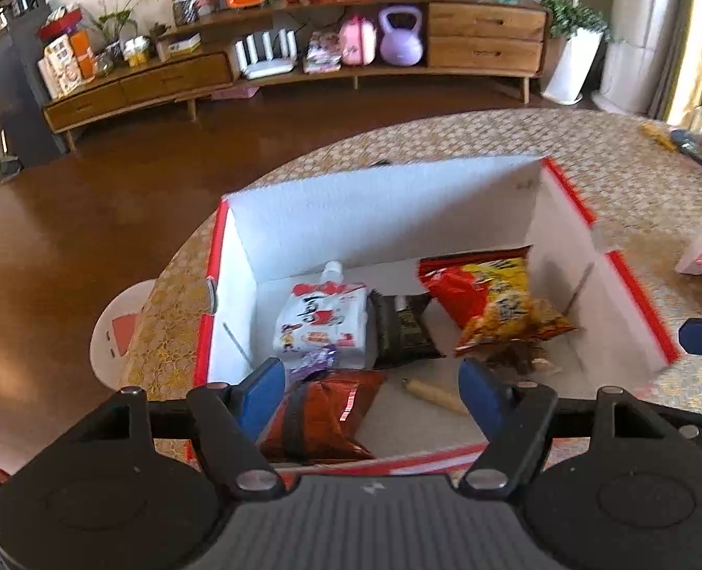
Question: Quick one: the red-and-white cardboard box located at x=376, y=205 or the thin stick snack located at x=434, y=393, which is farther out from the camera?
Answer: The red-and-white cardboard box, I'd say.

Question: Which is nearer in depth, the white pouch located at x=324, y=320 or the brown-red bag located at x=324, y=415?
Answer: The brown-red bag is closer.

Question: I need to know which of the spot at pixel x=269, y=32 and the dark packet located at x=403, y=331 is farther from the camera.
Answer: The spot at pixel x=269, y=32 is further away.

Question: Is the red-yellow chip bag located at x=497, y=300 nearer to the point the photo was taken from than the spot at pixel x=252, y=155?
Answer: yes

